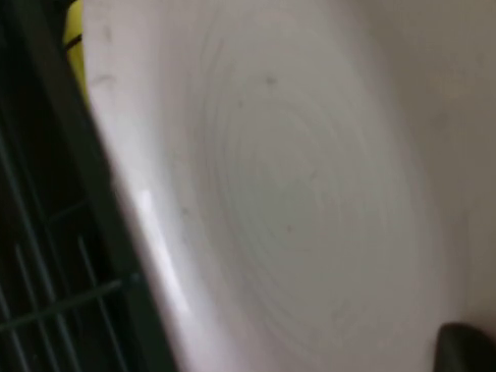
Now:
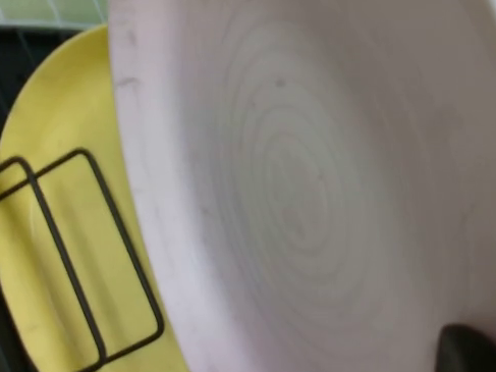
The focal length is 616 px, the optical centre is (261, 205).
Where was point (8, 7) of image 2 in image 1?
out of view
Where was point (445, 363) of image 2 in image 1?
on the gripper
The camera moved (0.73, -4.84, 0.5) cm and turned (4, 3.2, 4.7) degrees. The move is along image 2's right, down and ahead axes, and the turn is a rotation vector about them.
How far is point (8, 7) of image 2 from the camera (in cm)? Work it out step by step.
In image 1: out of view, so can't triangulate
Depth ≈ 38.4 cm
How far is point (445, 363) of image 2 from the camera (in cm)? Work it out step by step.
In image 1: it moves with the camera, so can't triangulate
Depth ≈ 10.8 cm
